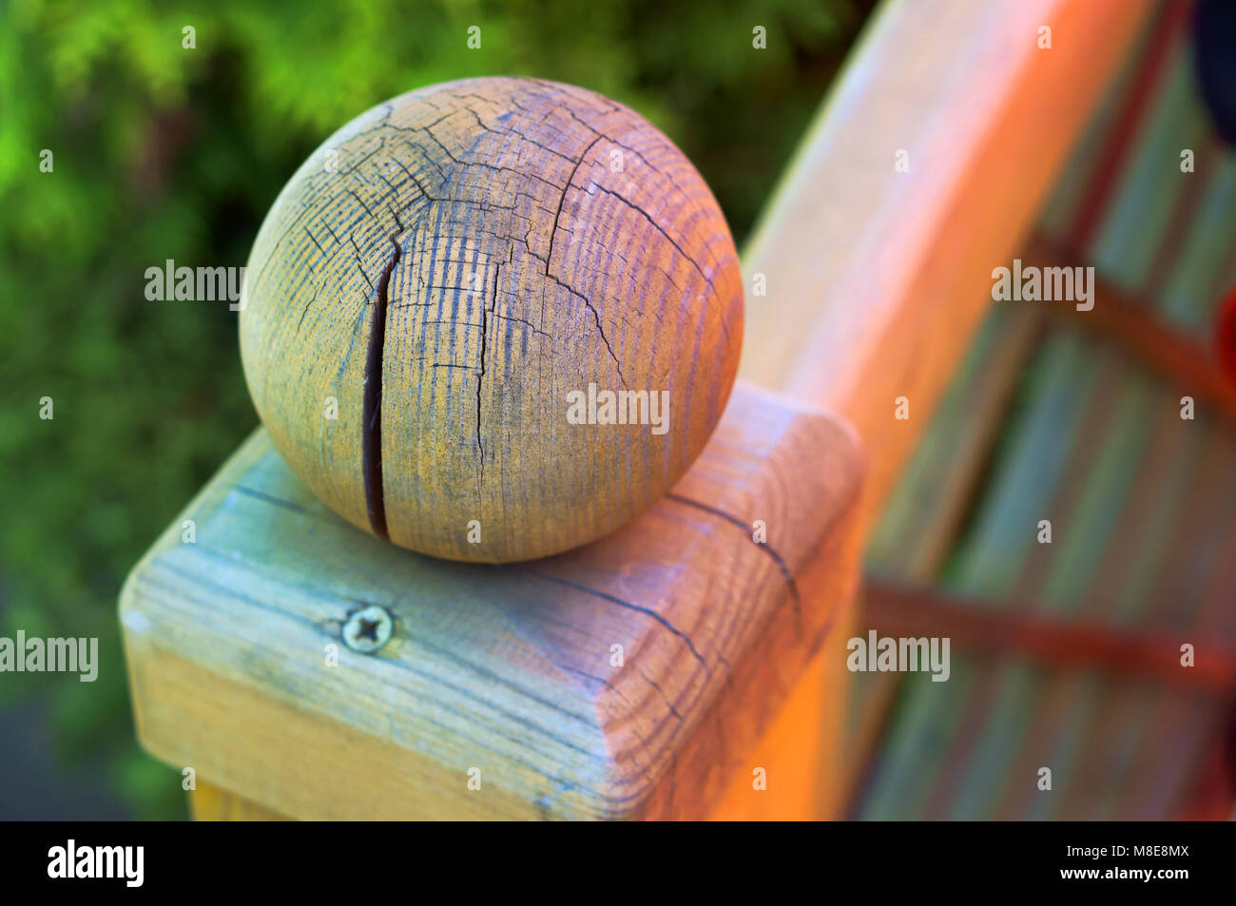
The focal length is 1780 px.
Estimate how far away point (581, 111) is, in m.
0.331
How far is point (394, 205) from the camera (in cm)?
31.7
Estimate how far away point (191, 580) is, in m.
0.359
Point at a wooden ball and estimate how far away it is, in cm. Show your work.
Pixel: (492, 319)
Edges: (255, 394), (733, 245)
Apparent size = √((733 - 255)² + (394 - 245)²) = 501 px
Real size ≈ 9.0 cm
Depth = focal length · real size / apparent size = 1780 · 9.0 / 501 = 32.0 cm
